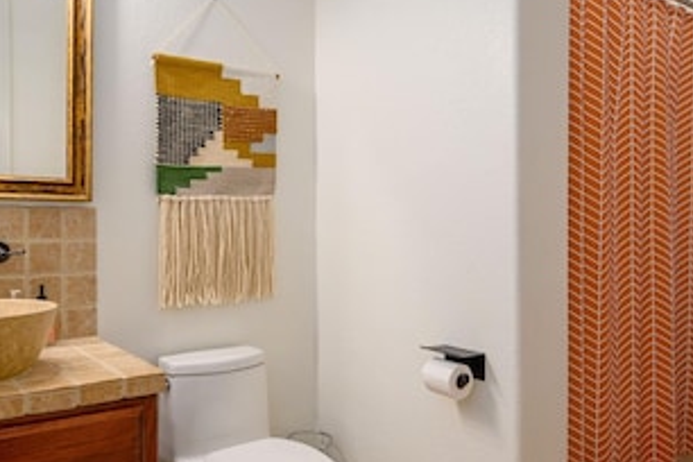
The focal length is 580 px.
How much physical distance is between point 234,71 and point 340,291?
0.90 m

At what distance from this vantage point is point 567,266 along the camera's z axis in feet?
5.89

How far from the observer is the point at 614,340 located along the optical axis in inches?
82.9

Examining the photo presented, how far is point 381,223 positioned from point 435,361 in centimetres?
54

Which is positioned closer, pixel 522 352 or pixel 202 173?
pixel 522 352

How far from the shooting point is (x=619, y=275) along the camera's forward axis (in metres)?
2.13

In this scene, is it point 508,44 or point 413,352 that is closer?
point 508,44

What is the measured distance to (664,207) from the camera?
2.30 meters

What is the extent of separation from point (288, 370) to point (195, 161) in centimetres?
88

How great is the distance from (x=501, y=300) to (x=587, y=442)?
696 millimetres

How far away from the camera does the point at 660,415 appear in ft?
7.57

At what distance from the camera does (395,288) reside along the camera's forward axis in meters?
1.99

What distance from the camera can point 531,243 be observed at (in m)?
1.65

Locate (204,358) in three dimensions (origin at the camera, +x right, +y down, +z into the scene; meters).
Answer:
(-0.48, 0.42, 1.88)

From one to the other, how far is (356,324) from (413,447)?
460 millimetres

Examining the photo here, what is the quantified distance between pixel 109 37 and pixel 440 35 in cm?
104

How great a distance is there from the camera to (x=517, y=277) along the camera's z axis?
1.62 meters

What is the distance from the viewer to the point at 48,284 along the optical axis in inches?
65.7

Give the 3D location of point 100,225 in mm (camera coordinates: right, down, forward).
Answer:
(-795, -18, 1789)

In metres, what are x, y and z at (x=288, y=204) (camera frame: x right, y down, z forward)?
(-0.24, -0.10, 2.24)
